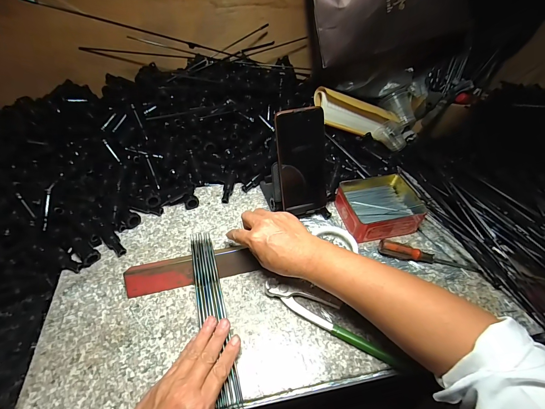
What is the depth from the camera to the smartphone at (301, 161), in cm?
44.5
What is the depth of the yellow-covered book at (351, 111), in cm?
60.2
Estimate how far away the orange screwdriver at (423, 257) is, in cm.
42.9
